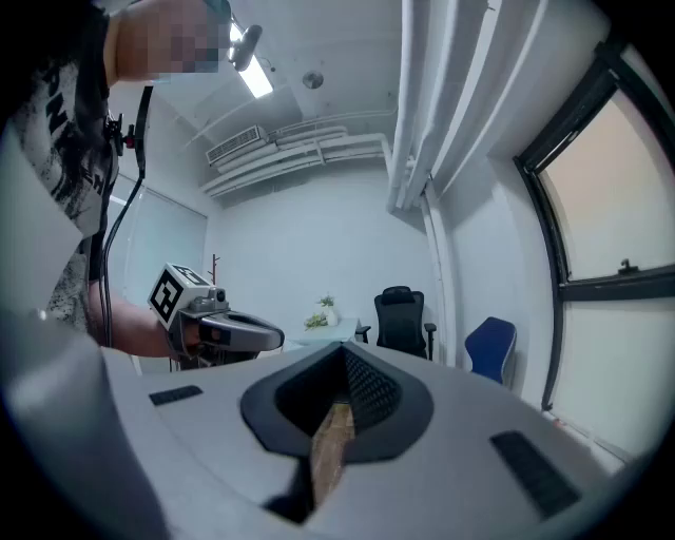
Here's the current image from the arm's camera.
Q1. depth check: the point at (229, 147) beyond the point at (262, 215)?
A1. nope

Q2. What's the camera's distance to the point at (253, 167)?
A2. around 5.9 ft

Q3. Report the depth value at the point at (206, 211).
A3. around 6.9 ft

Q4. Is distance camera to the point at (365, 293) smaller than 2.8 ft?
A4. nope

